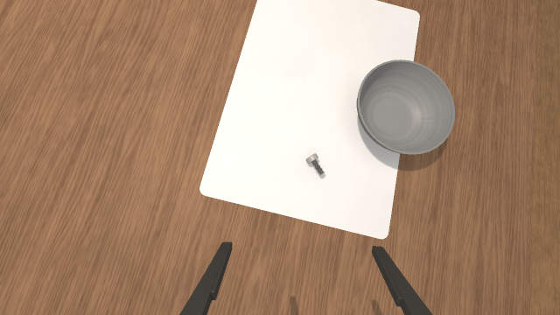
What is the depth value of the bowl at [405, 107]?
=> approximately 41.9 centimetres
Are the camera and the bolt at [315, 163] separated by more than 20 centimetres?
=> yes
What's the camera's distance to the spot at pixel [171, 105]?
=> approximately 39.7 centimetres
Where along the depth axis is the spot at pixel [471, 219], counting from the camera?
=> approximately 39.4 centimetres
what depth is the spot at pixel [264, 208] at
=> approximately 37.6 centimetres
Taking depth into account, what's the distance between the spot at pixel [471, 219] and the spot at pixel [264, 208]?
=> approximately 32.8 centimetres
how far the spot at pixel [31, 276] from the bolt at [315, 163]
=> approximately 42.2 centimetres
